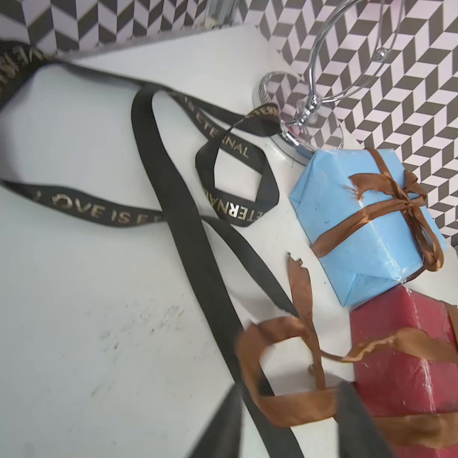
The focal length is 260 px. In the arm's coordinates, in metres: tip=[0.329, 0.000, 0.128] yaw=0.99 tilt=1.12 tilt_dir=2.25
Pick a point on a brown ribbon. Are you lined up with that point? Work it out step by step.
Brown ribbon: pixel (366, 182)
Where the gripper would land if lowered vertically: (176, 396)
Error right in the image ≈ 0.139 m
Error up in the image ≈ 0.184 m
Image right, in the arm's axes = (cos(yaw), sin(yaw)) = (cos(0.99), sin(0.99)) = (0.549, 0.836)
Image up, in the arm's axes = (-sin(yaw), cos(yaw)) = (-0.836, 0.549)
Move = error right * image right + error up * image up = 0.139 * (0.549, 0.836) + 0.184 * (-0.836, 0.549) = (-0.078, 0.217) m
Goal = tip + move = (0.329, 0.000) + (-0.078, 0.217) = (0.251, 0.217) m
Distance to move = sqrt((-0.078)^2 + 0.217^2) = 0.231 m
Lined up (within 0.02 m)? 0.231 >= 0.02, so no
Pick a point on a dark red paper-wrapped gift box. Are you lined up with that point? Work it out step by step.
Dark red paper-wrapped gift box: pixel (402, 384)
Where the gripper would land if lowered vertically: (176, 396)
Error right in the image ≈ 0.164 m
Error up in the image ≈ 0.009 m
Image right, in the arm's axes = (cos(yaw), sin(yaw)) = (cos(0.99), sin(0.99)) = (0.549, 0.836)
Image up, in the arm's axes = (-sin(yaw), cos(yaw)) = (-0.836, 0.549)
Move = error right * image right + error up * image up = 0.164 * (0.549, 0.836) + 0.009 * (-0.836, 0.549) = (0.083, 0.142) m
Goal = tip + move = (0.329, 0.000) + (0.083, 0.142) = (0.412, 0.142) m
Distance to move = sqrt(0.083^2 + 0.142^2) = 0.164 m
Lined up (within 0.02 m)? 0.164 >= 0.02, so no
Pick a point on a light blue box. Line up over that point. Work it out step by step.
Light blue box: pixel (377, 256)
Where the gripper would land if lowered vertically: (176, 396)
Error right in the image ≈ 0.148 m
Error up in the image ≈ 0.109 m
Image right, in the arm's axes = (cos(yaw), sin(yaw)) = (cos(0.99), sin(0.99)) = (0.549, 0.836)
Image up, in the arm's axes = (-sin(yaw), cos(yaw)) = (-0.836, 0.549)
Move = error right * image right + error up * image up = 0.148 * (0.549, 0.836) + 0.109 * (-0.836, 0.549) = (-0.010, 0.184) m
Goal = tip + move = (0.329, 0.000) + (-0.010, 0.184) = (0.319, 0.184) m
Distance to move = sqrt((-0.010)^2 + 0.184^2) = 0.184 m
Already lined up (within 0.02 m)? 0.184 >= 0.02, so no
